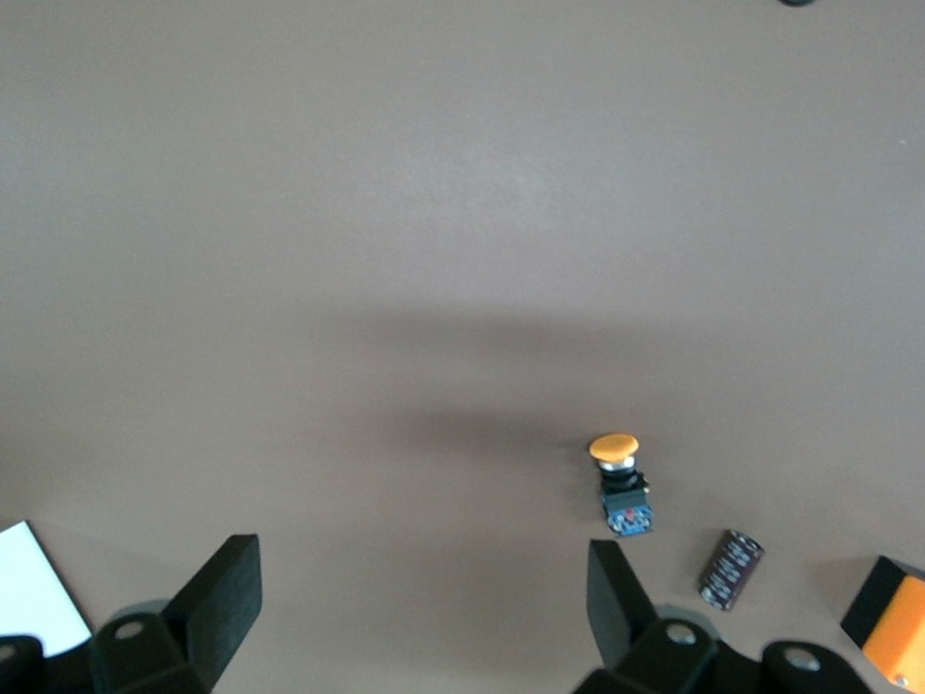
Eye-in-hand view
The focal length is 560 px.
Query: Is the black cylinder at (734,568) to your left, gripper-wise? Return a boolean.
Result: False
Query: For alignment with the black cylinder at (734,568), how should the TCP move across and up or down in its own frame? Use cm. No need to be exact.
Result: Move 24 cm to the right and 16 cm down.
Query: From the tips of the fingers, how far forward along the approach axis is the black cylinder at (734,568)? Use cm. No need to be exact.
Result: About 28 cm along the axis.
